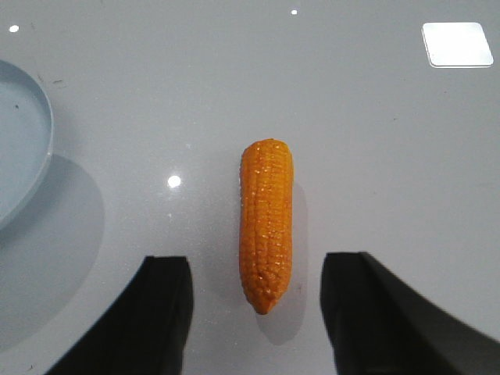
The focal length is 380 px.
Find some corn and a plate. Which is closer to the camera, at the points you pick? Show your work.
Corn: at (266, 171), depth ≈ 29.6 cm
Plate: at (26, 117), depth ≈ 37.8 cm
Depths: 29.6 < 37.8
Closer: corn
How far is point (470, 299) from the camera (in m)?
0.286
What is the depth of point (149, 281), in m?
0.096
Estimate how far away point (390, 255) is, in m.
0.305
